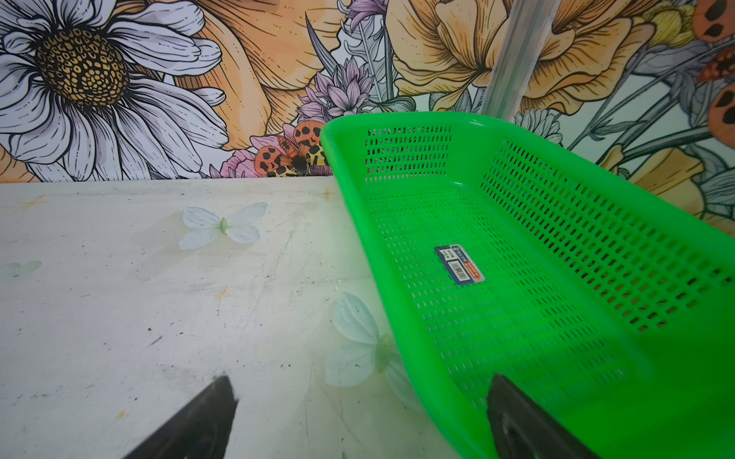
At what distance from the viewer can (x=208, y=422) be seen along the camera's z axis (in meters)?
0.076

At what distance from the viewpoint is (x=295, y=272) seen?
0.271m

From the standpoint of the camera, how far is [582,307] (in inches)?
9.89

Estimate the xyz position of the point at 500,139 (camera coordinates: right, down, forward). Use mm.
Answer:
(191, -132, 351)

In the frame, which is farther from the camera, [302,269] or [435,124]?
[435,124]

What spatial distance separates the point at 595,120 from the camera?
279 millimetres

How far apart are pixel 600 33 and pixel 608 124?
3.59 inches

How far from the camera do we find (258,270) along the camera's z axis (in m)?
0.271

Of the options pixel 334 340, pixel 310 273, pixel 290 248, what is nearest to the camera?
pixel 334 340

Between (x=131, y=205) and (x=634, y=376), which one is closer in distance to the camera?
(x=634, y=376)

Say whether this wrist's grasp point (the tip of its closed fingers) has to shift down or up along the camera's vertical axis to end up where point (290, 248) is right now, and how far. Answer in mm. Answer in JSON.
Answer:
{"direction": "up", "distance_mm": 44}

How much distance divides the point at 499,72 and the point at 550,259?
0.266 metres

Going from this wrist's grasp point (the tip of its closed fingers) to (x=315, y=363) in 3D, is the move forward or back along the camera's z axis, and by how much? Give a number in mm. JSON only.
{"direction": "forward", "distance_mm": 111}

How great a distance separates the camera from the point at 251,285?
25.6 centimetres

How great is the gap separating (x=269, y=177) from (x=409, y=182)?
8.64 inches

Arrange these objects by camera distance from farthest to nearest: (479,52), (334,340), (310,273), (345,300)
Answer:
(479,52)
(310,273)
(345,300)
(334,340)

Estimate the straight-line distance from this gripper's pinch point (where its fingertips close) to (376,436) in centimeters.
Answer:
10.7

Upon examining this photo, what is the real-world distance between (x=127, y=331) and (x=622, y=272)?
43.7cm

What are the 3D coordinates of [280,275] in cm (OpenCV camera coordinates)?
(-8.3, 3.2, 26.6)

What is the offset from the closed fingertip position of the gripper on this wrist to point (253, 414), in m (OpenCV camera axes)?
(-0.073, 0.061, 0.084)

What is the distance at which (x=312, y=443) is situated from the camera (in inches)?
6.64

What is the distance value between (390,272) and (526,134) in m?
0.296

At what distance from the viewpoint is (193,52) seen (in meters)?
0.327

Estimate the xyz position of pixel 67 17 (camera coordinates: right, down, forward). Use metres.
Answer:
(-0.332, -0.241, 0.294)

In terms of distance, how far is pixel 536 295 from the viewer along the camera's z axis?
25.9 centimetres

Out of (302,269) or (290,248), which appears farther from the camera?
(290,248)

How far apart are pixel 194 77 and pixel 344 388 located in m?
0.402
